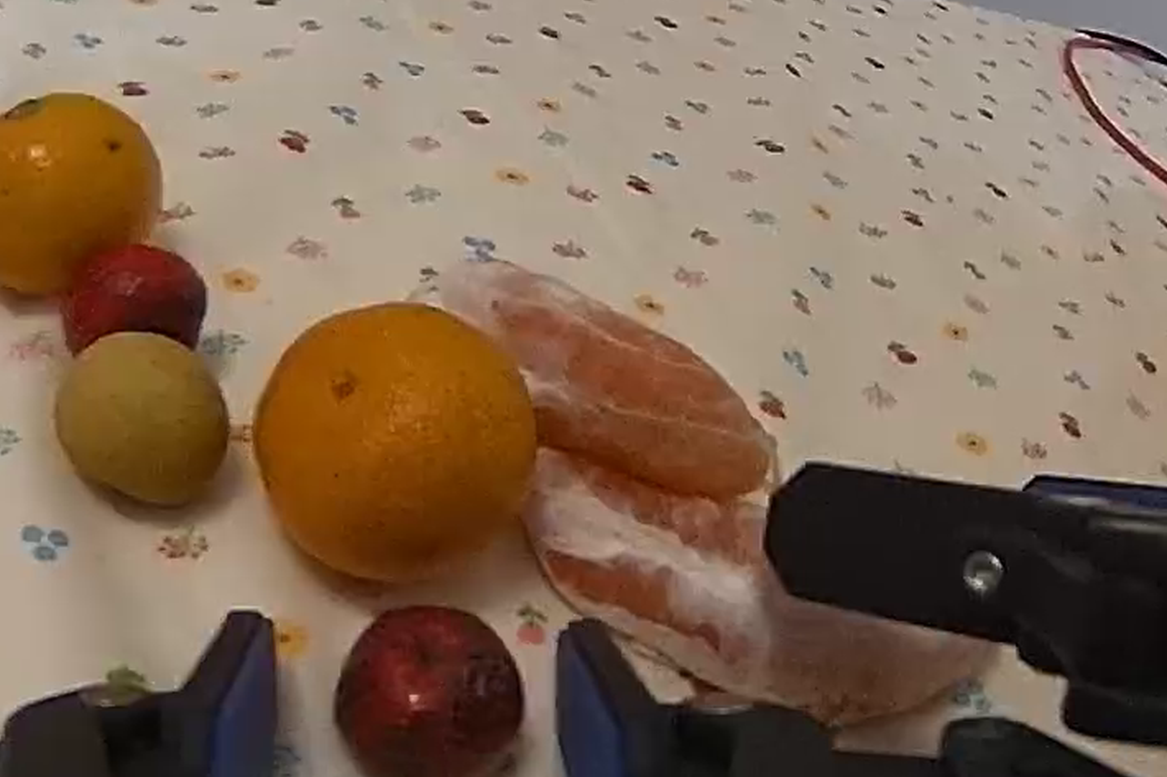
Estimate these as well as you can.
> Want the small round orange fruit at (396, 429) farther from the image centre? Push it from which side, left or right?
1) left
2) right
2
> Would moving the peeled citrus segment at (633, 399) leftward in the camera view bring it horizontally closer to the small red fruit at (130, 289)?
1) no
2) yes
2
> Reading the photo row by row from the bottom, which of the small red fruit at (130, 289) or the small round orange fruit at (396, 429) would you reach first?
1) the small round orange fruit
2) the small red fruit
1
